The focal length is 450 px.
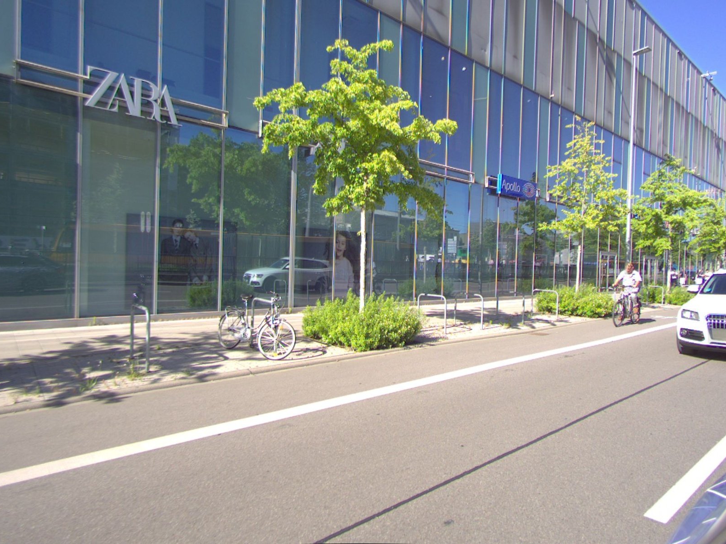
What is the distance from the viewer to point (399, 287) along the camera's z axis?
21.2 meters

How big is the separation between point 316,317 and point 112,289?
17.3ft

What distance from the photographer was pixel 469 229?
17.3 meters

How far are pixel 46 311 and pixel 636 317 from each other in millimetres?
16048

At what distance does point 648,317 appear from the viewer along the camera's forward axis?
14878 mm

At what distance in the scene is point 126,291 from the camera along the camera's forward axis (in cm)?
1071

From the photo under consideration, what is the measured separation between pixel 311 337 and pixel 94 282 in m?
5.41

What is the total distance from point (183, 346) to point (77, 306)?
305 cm

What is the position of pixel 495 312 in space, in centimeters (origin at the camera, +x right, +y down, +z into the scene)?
(425, 125, 1451)

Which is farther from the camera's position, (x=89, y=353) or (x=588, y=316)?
(x=588, y=316)

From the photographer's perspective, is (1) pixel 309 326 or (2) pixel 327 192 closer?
(1) pixel 309 326

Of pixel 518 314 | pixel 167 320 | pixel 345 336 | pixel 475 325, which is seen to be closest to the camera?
pixel 345 336

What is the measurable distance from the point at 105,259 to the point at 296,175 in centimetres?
508

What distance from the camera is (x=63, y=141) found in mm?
8942

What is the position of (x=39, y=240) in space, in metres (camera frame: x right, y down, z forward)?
(-6.25, -0.59, 8.66)

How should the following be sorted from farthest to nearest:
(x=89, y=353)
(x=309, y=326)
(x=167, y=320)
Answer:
(x=167, y=320)
(x=309, y=326)
(x=89, y=353)

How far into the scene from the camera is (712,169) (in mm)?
38979

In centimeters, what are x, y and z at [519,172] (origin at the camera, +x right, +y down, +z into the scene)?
(688, -418, 1974)

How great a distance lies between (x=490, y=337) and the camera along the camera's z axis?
32.9ft

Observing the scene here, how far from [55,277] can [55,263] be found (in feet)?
0.88

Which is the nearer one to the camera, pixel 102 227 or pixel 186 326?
pixel 186 326

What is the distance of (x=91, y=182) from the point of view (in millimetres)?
10237

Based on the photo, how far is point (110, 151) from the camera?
10.5 meters
